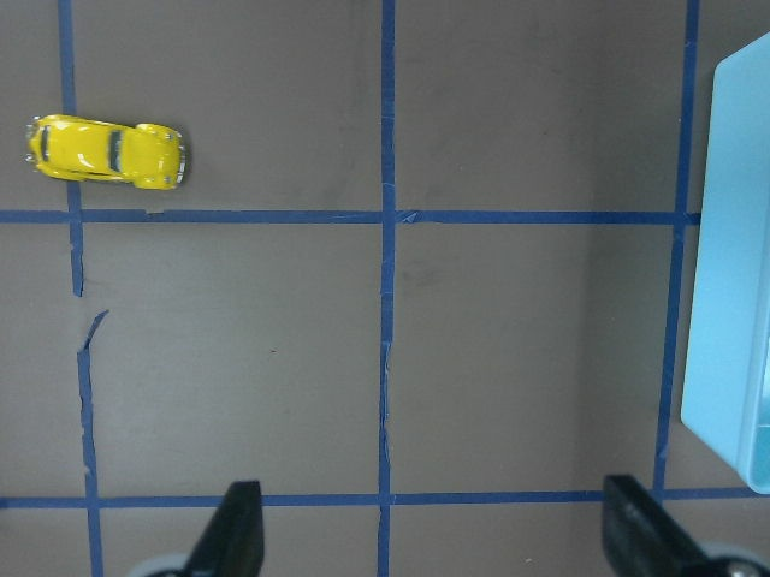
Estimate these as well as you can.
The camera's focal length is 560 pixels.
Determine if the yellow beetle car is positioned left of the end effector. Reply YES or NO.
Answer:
YES.
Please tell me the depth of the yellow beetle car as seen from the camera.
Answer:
Roughly 40.1 cm.
